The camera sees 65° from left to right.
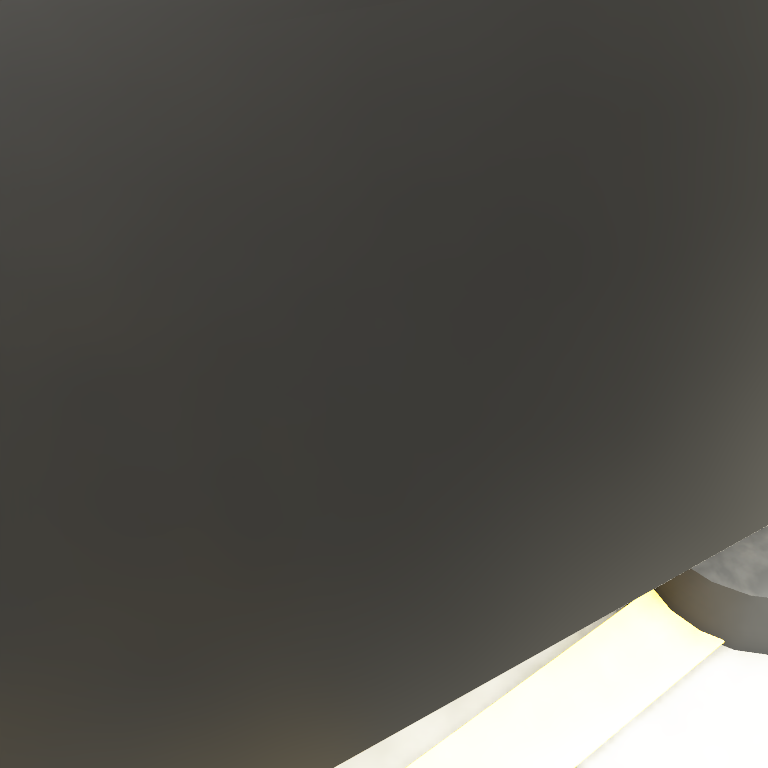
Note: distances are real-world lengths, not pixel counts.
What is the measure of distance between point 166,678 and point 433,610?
0.491 ft

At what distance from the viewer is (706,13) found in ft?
0.817

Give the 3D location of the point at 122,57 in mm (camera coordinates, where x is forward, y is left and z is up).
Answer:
(172, 75, 94)

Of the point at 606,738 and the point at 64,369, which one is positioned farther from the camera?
the point at 606,738

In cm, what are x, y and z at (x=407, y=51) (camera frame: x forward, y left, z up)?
(20.5, -0.8, 11.4)

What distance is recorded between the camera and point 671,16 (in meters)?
0.243

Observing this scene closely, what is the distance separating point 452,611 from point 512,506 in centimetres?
7.8

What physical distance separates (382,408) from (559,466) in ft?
0.429

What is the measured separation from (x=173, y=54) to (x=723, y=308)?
0.311 metres

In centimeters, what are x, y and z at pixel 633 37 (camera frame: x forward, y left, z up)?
(23.9, -10.0, 13.9)

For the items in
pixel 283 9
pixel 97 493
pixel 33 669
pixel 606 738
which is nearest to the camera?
pixel 283 9

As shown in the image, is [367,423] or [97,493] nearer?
[97,493]

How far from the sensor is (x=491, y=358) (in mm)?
284

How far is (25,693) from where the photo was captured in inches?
10.07

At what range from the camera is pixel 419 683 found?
381mm

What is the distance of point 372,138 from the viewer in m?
0.213

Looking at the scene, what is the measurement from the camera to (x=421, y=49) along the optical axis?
0.677 feet

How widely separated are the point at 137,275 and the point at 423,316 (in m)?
0.115

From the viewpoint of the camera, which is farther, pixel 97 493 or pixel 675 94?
pixel 675 94

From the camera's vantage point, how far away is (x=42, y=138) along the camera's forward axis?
17.2 centimetres

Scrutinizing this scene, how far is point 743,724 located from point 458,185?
618mm

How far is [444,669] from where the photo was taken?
1.268 ft

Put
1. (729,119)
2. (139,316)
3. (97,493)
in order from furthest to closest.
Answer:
1. (729,119)
2. (97,493)
3. (139,316)
